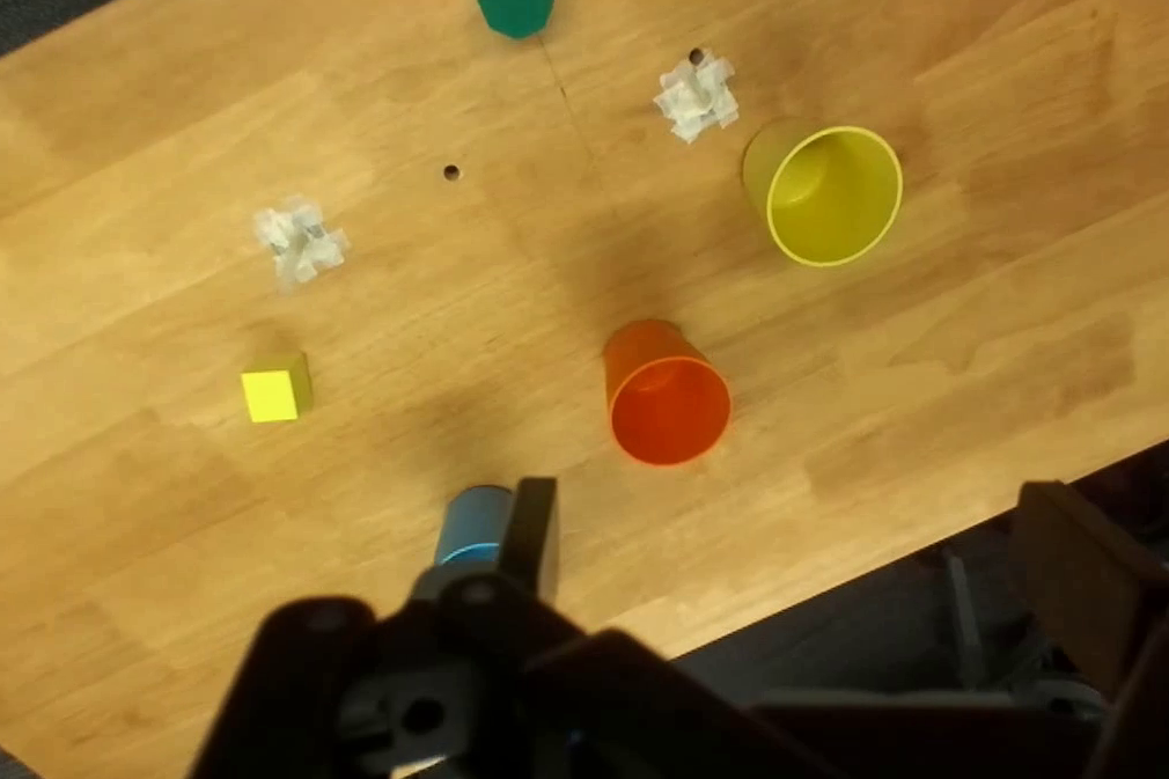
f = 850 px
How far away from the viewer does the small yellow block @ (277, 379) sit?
roughly 52.1 cm
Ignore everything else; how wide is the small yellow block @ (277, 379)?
roughly 3.9 cm
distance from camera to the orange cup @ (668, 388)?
roughly 59.1 cm
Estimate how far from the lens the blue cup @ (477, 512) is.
roughly 57.7 cm
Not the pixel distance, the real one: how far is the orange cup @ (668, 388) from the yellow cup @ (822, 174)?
roughly 17.3 cm
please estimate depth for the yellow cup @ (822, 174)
roughly 53.8 cm
